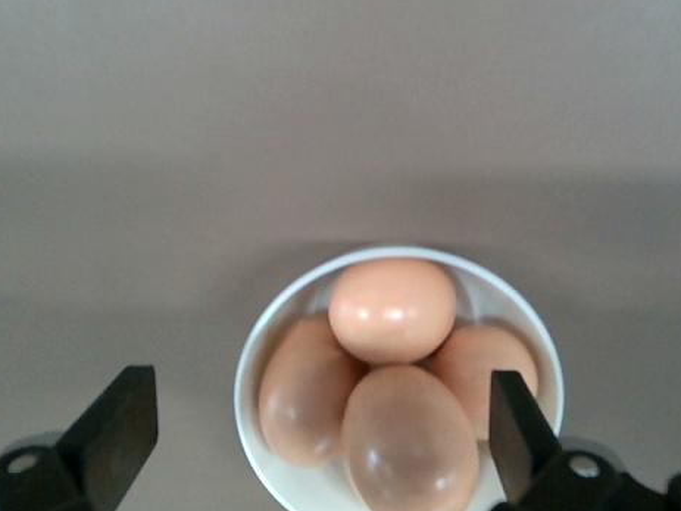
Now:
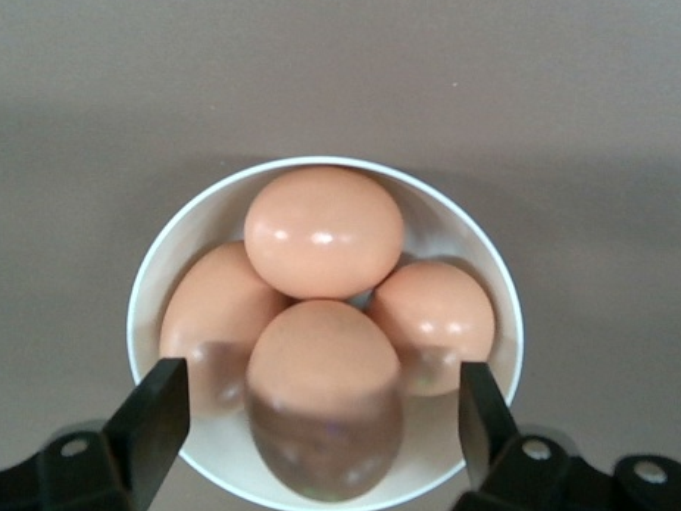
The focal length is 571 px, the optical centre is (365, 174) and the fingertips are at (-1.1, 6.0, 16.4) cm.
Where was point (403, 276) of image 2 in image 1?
[459, 338]
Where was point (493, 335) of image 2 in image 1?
[537, 384]
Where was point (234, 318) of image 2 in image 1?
[323, 383]
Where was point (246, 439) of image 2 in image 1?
[340, 484]
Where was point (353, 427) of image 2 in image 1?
[436, 470]
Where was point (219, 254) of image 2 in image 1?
[304, 327]
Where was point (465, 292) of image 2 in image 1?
[512, 350]
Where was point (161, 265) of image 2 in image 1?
[258, 342]
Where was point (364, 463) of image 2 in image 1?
[447, 500]
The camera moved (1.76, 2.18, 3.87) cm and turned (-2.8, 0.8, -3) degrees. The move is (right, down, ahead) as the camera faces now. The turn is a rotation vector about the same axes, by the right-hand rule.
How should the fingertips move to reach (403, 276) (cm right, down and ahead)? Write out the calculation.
Same point in image 1: (459, 338)
Lens distortion: small
Without the rotation = (459, 338) rotated by (2.8, -0.8, 3) degrees = (442, 312)
Disparity in x = 442 − 403 = 39 px
Pixels from centre = 442 − 365 = 77 px
Depth = (focal length × move right − pixels from centre × move ahead) / disparity = (571 × 1.76 − 77 × 3.87) / 39 = (1004.96 − 297.99) / 39 = 706.97 / 39 = 18.1 cm
Right of the camera = (x − centre x) × depth / focal length = (403 − 365) × 18.1 / 571 = 1.2 cm
Down from the camera = (y − centre y) × depth / focal length = (276 − 174) × 18.1 / 571 = 3.2 cm
From the fingertips = (right, down, depth) − fingertips = (1.2, 3.2, 18.1) − (-1.1, 6.0, 16.4) = (2.3, -2.8, 1.7) cm
Is that point where the fingertips would close? no
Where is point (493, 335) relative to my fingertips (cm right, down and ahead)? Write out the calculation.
Same point in image 1: (537, 384)
Lens distortion: small, but the parallax is too slight for a reliable depth
Depth ≈ 18.3 cm
Right of the camera = (x − centre x) × depth / focal length = (493 − 365) × 18.3 / 571 = 4.1 cm
Down from the camera = (y − centre y) × depth / focal length = (335 − 174) × 18.3 / 571 = 5.2 cm
From the fingertips = (right, down, depth) − fingertips = (4.1, 5.2, 18.3) − (-1.1, 6.0, 16.4) = (5.2, -0.8, 1.9) cm
Is that point where the fingertips would close? no
